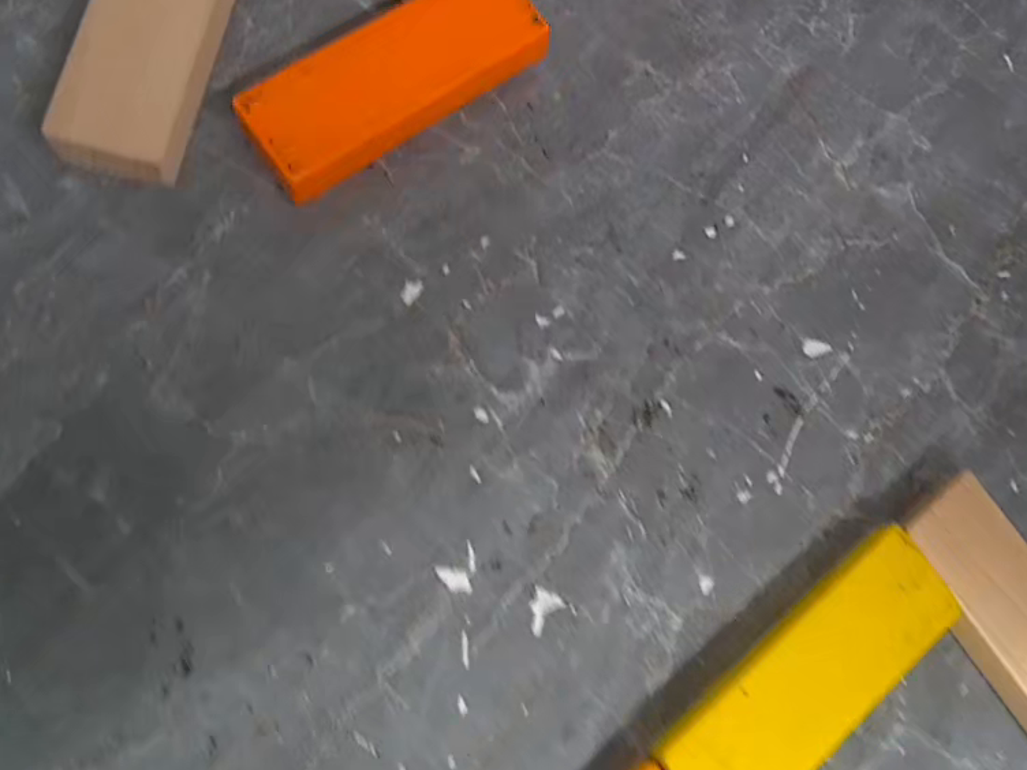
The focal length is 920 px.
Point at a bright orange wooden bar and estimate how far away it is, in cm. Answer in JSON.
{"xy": [394, 78], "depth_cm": 26.0}
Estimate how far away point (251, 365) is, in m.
0.244
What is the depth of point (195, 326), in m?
0.243
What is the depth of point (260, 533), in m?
0.233
